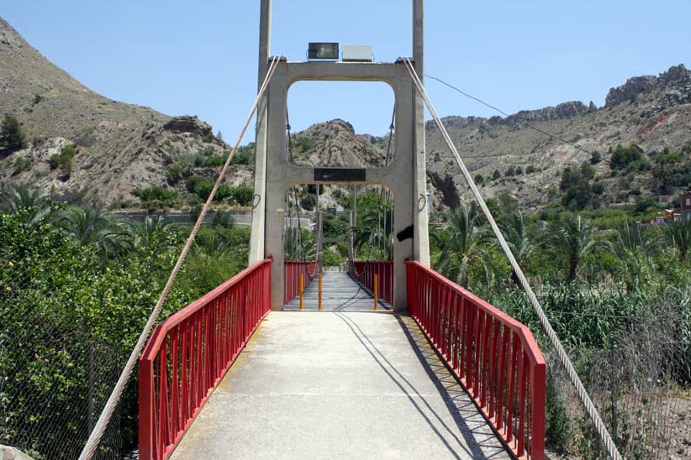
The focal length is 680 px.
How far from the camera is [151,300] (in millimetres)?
9297

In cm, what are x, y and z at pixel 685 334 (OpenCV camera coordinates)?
(783, 241, 1553)

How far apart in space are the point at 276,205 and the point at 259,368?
5146 millimetres

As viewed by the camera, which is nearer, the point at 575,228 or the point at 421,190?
the point at 421,190

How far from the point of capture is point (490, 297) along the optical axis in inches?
929

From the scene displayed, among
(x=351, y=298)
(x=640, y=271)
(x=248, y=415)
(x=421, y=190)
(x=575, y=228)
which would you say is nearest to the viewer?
(x=248, y=415)

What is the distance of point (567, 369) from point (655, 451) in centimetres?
615

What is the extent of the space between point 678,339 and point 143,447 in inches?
573

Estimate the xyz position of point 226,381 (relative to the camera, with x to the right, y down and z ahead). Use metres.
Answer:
(-1.22, 1.56, 7.03)

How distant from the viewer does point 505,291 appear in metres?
26.6

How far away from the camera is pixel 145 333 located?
4.94 m

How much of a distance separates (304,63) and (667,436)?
29.9 feet

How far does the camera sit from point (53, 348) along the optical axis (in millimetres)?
7761

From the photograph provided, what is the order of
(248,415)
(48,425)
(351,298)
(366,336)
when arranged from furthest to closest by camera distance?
(351,298) → (366,336) → (48,425) → (248,415)

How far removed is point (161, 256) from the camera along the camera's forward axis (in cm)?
1109

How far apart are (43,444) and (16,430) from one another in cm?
76

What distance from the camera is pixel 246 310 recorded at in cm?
900

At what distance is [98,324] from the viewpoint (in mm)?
8649

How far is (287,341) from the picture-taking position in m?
9.16

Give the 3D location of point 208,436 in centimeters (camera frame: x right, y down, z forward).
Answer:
(-109, 165, 544)

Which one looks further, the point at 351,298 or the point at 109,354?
the point at 351,298

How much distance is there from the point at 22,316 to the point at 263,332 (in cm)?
323

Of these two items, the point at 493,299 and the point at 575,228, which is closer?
the point at 493,299
